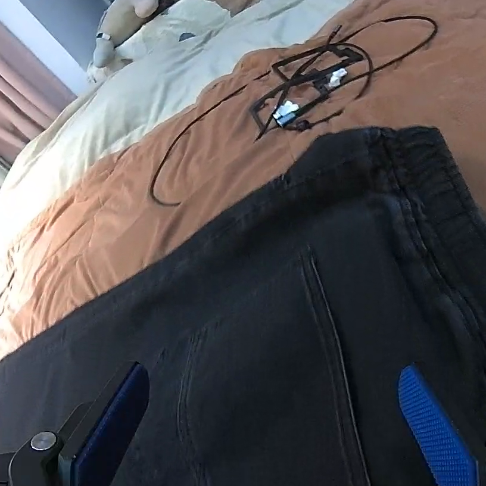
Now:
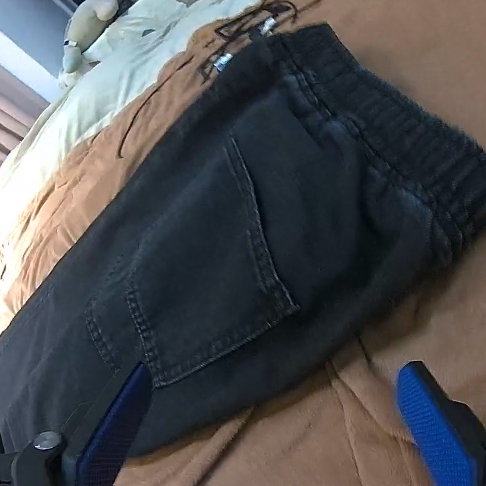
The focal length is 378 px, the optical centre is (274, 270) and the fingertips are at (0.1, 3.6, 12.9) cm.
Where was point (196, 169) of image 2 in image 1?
[260, 276]
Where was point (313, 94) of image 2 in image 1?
[421, 238]
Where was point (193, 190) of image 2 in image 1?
[254, 304]
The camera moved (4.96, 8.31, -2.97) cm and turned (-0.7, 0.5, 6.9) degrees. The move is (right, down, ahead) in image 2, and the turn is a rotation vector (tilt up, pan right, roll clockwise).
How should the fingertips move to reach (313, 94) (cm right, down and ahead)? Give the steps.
Same point in image 1: (421, 238)
Lens distortion: too large to triangulate
Depth by eye ~ 22.3 cm
Right of the camera ~ 2.5 cm
Down from the camera ~ -11.2 cm
Offset = (right, down, depth) - fingertips = (2.5, -11.2, 22.3) - (0.1, 3.6, 12.9) = (2.4, -14.8, 9.4) cm
If I closed now, would that point be between the fingertips? no
